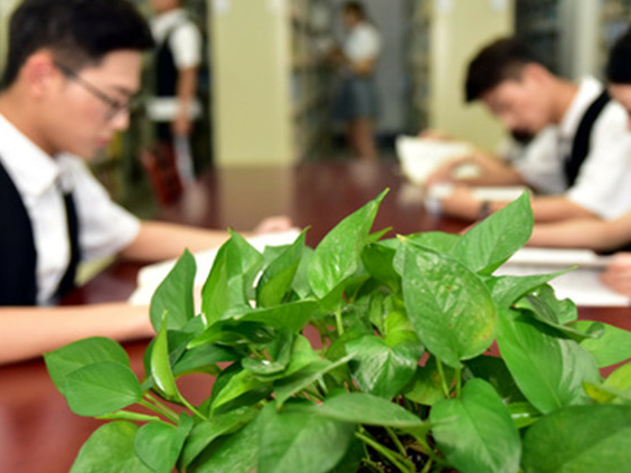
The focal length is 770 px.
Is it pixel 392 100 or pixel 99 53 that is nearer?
pixel 99 53

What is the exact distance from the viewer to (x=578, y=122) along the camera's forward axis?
91.9 inches

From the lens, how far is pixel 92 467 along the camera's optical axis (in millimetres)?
460

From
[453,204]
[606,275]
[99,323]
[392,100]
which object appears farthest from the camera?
[392,100]

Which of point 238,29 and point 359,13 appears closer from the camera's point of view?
point 238,29

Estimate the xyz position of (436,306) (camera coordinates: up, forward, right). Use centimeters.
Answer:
(-4, 40, 6)

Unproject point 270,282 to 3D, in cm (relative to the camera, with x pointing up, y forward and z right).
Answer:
(-3, 46, -3)

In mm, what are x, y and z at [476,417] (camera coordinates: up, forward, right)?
(-90, 380, 80)

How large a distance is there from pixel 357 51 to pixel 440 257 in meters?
6.65

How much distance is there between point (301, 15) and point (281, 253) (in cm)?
563

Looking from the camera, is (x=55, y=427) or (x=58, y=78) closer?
(x=55, y=427)

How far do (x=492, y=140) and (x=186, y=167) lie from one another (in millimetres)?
1890

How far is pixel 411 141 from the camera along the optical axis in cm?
277

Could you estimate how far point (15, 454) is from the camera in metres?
0.73

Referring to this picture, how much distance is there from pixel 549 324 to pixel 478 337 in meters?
0.04

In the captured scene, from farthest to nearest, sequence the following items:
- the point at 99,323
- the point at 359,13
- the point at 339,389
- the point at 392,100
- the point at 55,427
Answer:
1. the point at 392,100
2. the point at 359,13
3. the point at 99,323
4. the point at 55,427
5. the point at 339,389

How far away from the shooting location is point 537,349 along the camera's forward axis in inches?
15.8

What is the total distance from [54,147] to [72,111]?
0.33ft

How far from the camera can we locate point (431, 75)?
16.0 feet

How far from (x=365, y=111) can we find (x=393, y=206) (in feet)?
16.5

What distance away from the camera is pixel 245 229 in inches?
69.2

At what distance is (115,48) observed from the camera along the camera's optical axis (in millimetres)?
1382

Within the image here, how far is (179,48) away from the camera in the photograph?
4.62 meters
